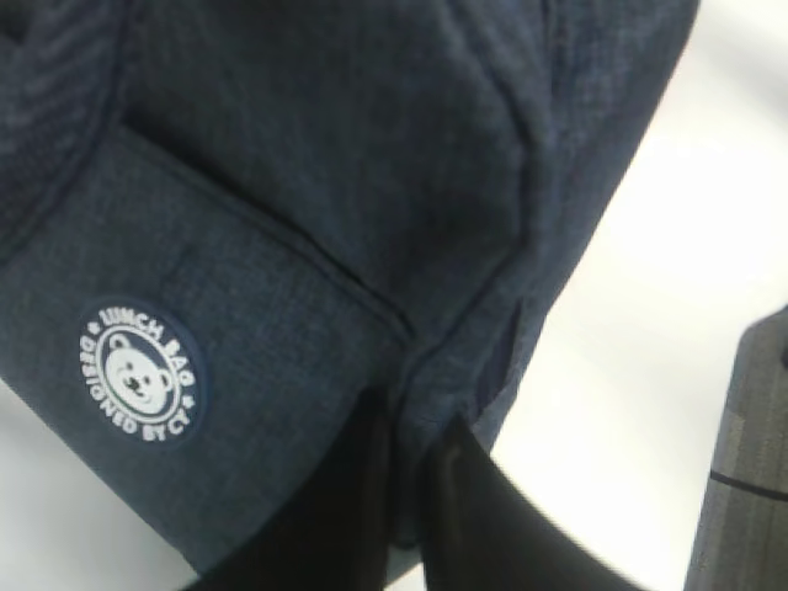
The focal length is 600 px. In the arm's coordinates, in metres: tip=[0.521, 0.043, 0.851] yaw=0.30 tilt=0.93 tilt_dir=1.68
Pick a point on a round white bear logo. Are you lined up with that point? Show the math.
Round white bear logo: pixel (142, 376)
Going straight down, the gripper lands at: (319, 522)
Offset right in the picture: about -0.053 m
Offset up in the picture: about 0.013 m
Picture right, in the arm's axes = (cos(yaw), sin(yaw)) = (cos(0.30), sin(0.30)) = (0.955, 0.296)
Picture up, in the arm's axes = (-sin(yaw), cos(yaw)) = (-0.296, 0.955)
Move = offset right * picture right + offset up * picture up = -0.053 * (0.955, 0.296) + 0.013 * (-0.296, 0.955) = (-0.054, -0.003) m
New position = tip + move = (0.521, 0.043) + (-0.054, -0.003) = (0.467, 0.040) m
Distance to move = sqrt((-0.054)^2 + (-0.003)^2) = 0.054 m
Lined up (within 0.02 m)? 0.054 >= 0.02, so no
